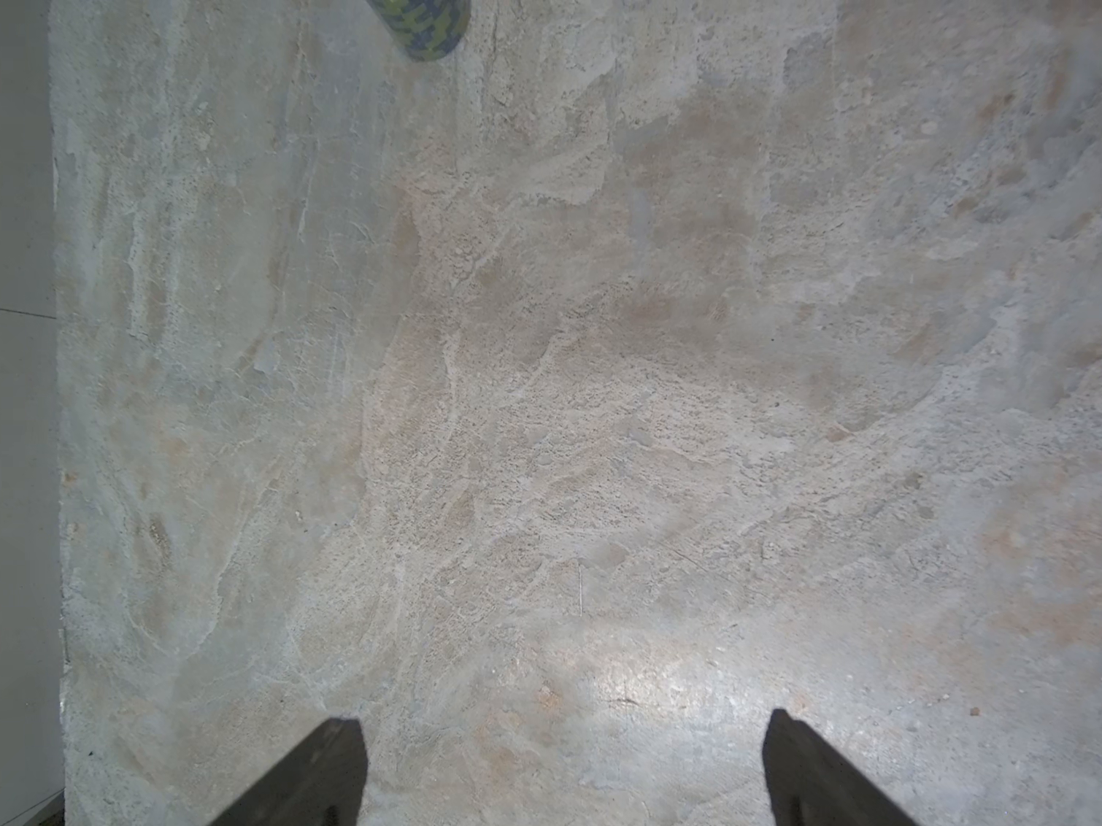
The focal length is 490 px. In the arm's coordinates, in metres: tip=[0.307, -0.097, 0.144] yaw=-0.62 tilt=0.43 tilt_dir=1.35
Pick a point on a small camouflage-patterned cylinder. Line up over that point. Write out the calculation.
Small camouflage-patterned cylinder: at (432, 41)
Where the gripper would land: (622, 549)
Error right in the image ≈ -0.081 m
Error up in the image ≈ 0.209 m
Image right, in the arm's axes = (cos(yaw), sin(yaw)) = (cos(-0.62), sin(-0.62)) = (0.814, -0.581)
Image up, in the arm's axes = (-sin(yaw), cos(yaw)) = (0.581, 0.814)
Move = error right * image right + error up * image up = -0.081 * (0.814, -0.581) + 0.209 * (0.581, 0.814) = (0.055, 0.217) m
New position = tip + move = (0.307, -0.097) + (0.055, 0.217) = (0.362, 0.120) m
Length of the move = sqrt(0.055^2 + 0.217^2) = 0.224 m
Lined up before moving (within 0.02 m)? 0.224 >= 0.02, so no
